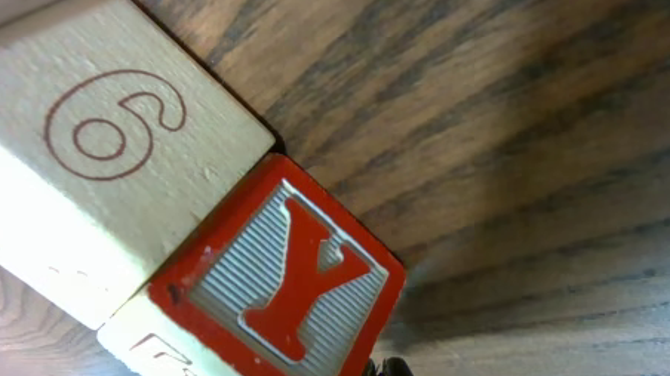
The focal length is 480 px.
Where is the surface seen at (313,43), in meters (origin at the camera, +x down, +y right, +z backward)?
(-0.018, -0.002, -0.059)

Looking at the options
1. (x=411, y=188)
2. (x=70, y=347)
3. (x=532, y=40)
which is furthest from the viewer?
(x=70, y=347)

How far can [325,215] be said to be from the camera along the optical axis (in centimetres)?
7.2

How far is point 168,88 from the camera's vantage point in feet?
0.216

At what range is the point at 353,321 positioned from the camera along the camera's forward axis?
0.070 metres

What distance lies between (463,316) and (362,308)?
21mm

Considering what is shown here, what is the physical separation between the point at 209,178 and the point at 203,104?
0.011 meters

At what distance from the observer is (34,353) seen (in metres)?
0.300

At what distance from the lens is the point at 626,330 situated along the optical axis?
0.214 feet

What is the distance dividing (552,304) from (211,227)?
0.050 m

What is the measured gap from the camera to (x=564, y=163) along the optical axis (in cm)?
5.3

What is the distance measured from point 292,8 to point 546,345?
2.53 inches

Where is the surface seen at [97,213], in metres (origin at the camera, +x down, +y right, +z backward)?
(0.003, -0.027, -0.057)

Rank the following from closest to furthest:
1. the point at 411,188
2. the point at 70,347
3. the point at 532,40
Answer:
the point at 532,40
the point at 411,188
the point at 70,347

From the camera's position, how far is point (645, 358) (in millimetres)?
67

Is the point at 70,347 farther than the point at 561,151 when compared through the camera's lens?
Yes

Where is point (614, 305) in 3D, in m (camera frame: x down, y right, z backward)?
(0.016, 0.039, -0.063)

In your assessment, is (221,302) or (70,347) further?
(70,347)

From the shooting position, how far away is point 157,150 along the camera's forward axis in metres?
0.063

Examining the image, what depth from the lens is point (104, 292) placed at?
62 mm

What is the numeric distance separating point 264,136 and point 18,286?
187mm

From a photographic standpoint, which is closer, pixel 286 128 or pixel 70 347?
pixel 286 128

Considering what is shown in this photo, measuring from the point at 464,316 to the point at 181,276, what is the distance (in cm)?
4.7
